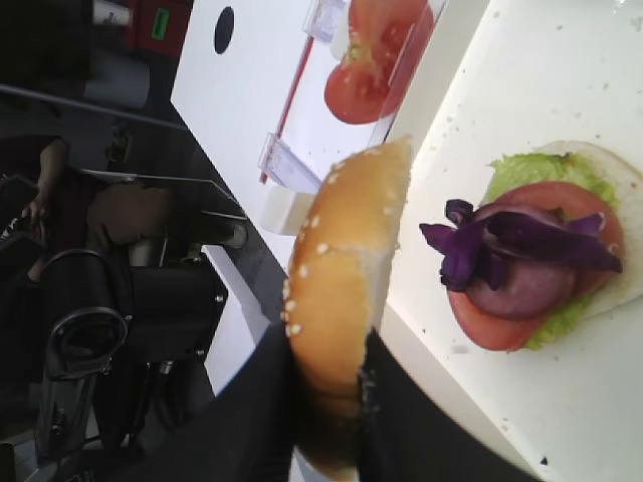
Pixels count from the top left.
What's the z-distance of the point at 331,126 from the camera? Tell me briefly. Estimated at 0.420 metres.
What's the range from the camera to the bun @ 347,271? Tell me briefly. Maybe 0.094 metres.
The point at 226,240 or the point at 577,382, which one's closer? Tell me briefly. The point at 577,382 is the nearer one.
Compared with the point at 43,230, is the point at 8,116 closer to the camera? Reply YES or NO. NO
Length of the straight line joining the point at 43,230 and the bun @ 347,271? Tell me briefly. Somewhere around 1.856 metres.
